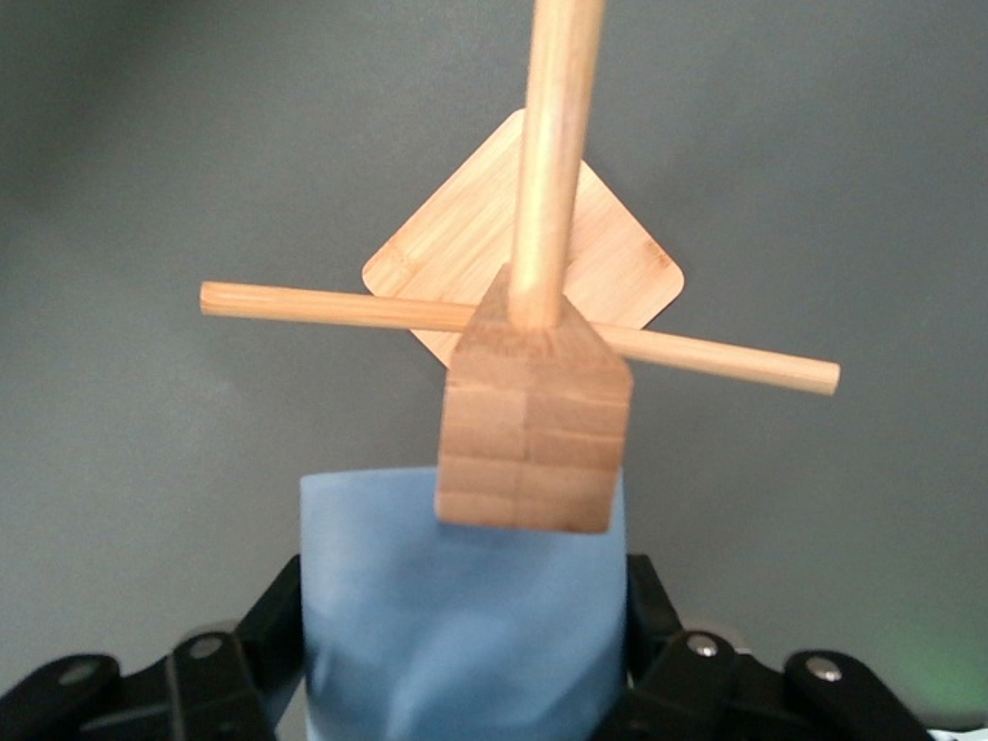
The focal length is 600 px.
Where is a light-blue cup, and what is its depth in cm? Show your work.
Pixel: (451, 632)
Edge pixels: (303, 604), (624, 604)
Size in the image = 624 − 303 = 321 px
True size ≈ 6.5 cm
Depth = focal length × true size / size in the image = 600 × 6.5 / 321 = 12.1 cm
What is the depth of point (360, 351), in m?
0.428
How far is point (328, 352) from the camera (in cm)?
42.9
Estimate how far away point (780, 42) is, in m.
0.380
